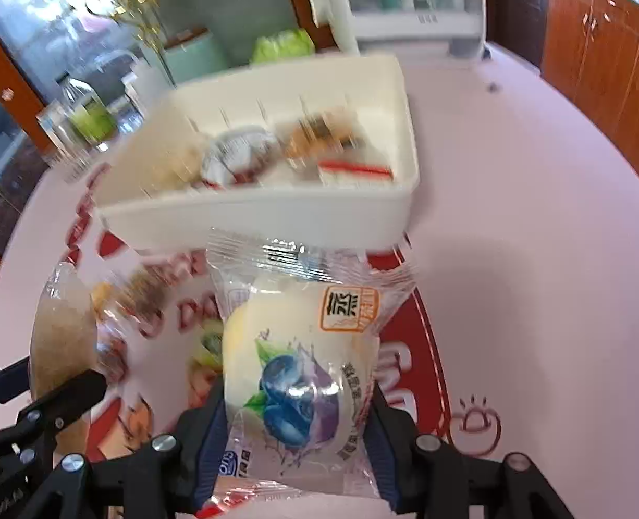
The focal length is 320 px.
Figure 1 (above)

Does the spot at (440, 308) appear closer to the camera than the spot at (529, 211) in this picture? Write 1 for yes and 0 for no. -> 1
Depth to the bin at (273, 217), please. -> approximately 9.6 in
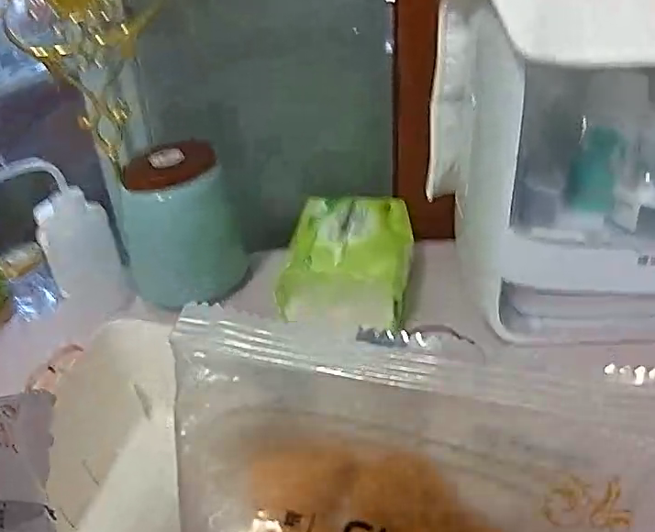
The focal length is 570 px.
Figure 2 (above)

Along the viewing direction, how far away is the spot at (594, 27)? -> approximately 11.8 in
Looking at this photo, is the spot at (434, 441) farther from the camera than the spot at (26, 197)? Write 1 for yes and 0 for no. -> 0
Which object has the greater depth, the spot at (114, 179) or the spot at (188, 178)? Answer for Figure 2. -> the spot at (114, 179)
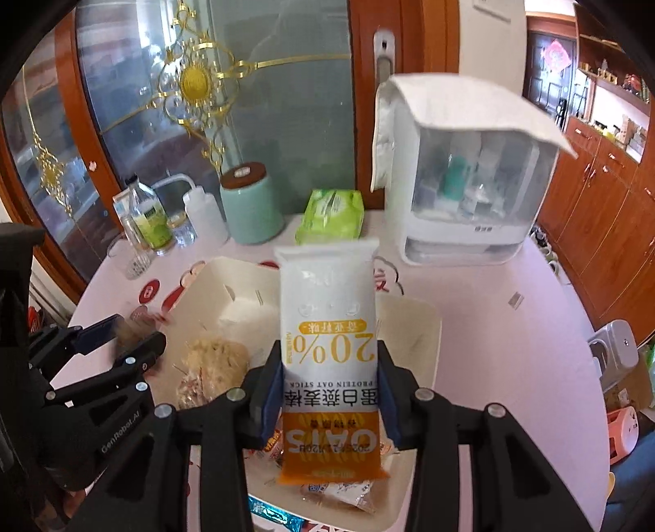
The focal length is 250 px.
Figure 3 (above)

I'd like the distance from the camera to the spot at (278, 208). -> approximately 18.5 in
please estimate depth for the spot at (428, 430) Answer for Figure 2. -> approximately 3.1 in
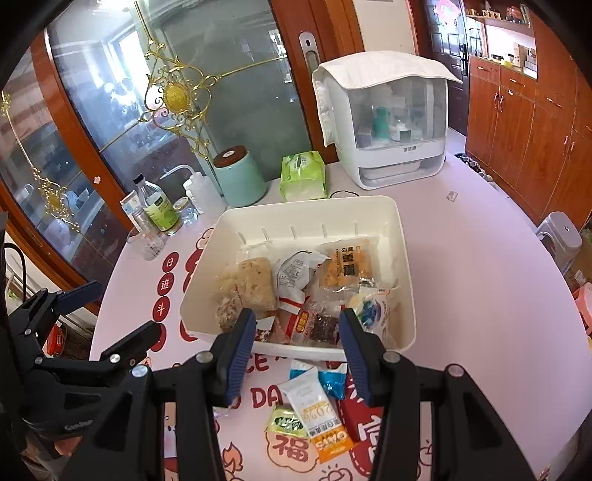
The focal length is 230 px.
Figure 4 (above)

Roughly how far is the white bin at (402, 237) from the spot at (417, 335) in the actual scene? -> approximately 5.6 in
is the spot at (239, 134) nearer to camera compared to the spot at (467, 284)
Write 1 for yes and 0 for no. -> 0
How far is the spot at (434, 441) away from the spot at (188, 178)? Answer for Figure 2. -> approximately 16.9 in
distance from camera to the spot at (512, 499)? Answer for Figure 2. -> approximately 2.8 in
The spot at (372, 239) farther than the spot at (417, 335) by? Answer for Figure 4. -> approximately 4.7 in
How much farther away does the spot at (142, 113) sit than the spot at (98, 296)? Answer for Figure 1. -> approximately 9.9 in
